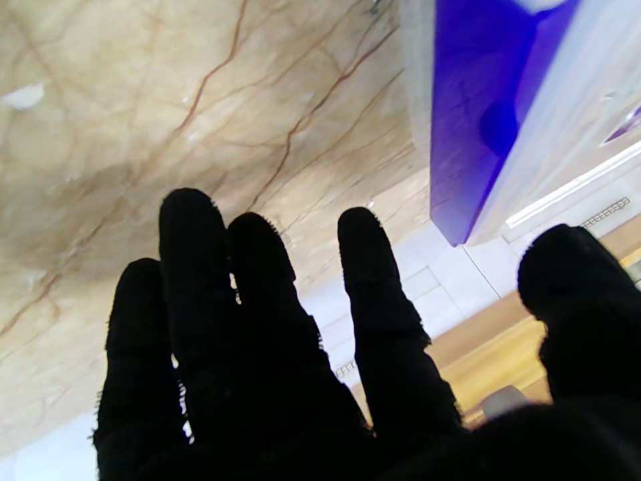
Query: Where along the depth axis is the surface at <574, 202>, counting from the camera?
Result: 0.455 metres
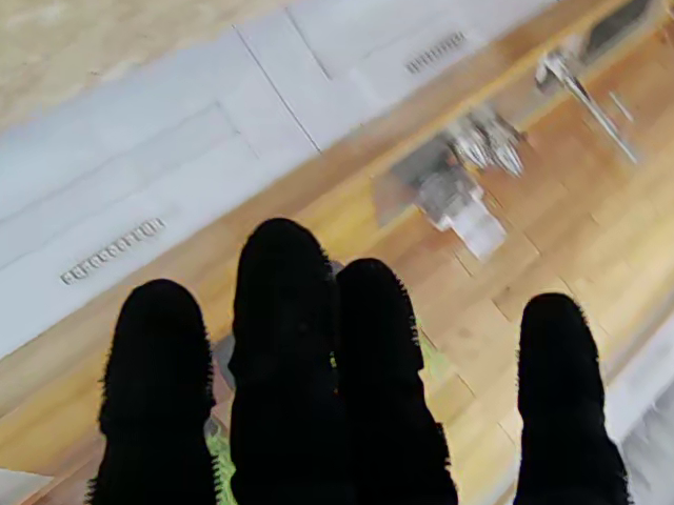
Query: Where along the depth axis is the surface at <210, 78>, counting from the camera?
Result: 0.489 metres
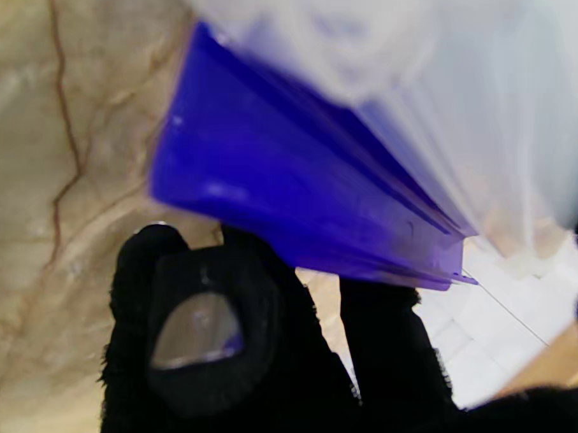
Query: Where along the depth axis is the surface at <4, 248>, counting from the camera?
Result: 0.092 metres
